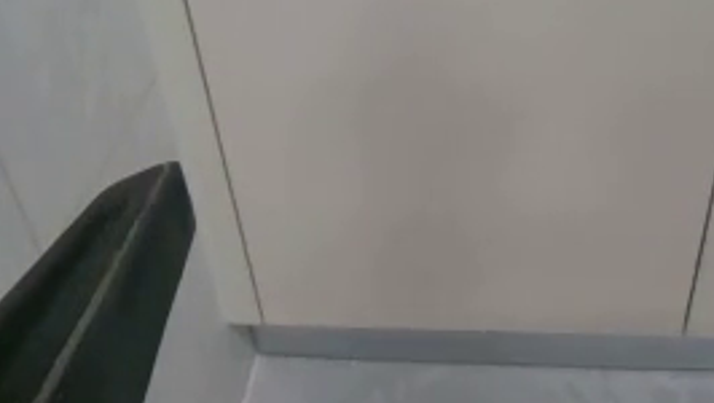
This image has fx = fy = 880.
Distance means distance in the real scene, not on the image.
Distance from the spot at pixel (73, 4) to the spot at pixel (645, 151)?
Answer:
414 millimetres
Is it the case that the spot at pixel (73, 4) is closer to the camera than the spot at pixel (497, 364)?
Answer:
yes
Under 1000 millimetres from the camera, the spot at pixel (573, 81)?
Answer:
yes
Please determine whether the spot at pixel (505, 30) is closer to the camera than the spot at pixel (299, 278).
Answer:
yes
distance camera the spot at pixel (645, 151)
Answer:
657 millimetres
